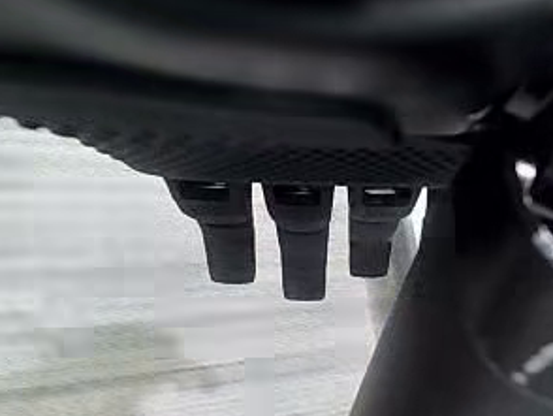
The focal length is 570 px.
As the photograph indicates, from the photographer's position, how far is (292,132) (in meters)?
0.071

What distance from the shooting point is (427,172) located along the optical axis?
0.084m

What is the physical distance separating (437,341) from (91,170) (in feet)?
1.975

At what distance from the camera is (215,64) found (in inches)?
2.29

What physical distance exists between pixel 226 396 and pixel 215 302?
100 millimetres

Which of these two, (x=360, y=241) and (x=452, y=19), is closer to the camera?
(x=452, y=19)

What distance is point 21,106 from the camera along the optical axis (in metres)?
0.069

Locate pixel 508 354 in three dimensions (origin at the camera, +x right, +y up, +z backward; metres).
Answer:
(0.025, -0.016, -0.058)

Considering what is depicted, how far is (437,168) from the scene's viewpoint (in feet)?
0.271

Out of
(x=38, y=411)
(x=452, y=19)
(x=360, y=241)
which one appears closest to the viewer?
(x=452, y=19)

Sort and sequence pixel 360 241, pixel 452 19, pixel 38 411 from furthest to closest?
pixel 38 411
pixel 360 241
pixel 452 19

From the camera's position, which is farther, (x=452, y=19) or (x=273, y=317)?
(x=273, y=317)

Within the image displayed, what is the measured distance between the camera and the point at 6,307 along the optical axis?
1.865 feet

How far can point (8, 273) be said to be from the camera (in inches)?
22.82

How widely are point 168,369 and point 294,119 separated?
1.821 ft

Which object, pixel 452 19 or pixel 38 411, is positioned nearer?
pixel 452 19

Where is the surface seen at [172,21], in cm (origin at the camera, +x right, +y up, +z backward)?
(-0.9, 1.6, -5.5)

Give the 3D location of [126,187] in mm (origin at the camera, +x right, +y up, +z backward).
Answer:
(-152, 19, -631)

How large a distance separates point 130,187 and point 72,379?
0.202m

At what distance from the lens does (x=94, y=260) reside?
0.596 meters

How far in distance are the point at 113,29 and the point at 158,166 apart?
0.037 meters

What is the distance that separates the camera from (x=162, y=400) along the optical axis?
57.0 cm

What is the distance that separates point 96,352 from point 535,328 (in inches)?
22.18
